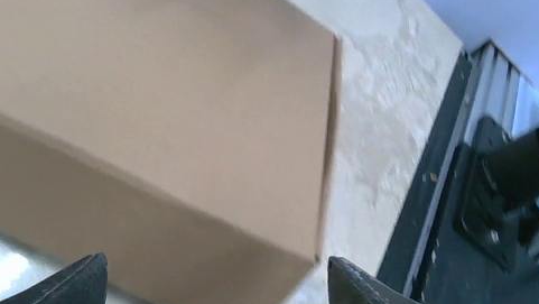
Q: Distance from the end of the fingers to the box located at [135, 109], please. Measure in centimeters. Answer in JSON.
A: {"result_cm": 7.8}
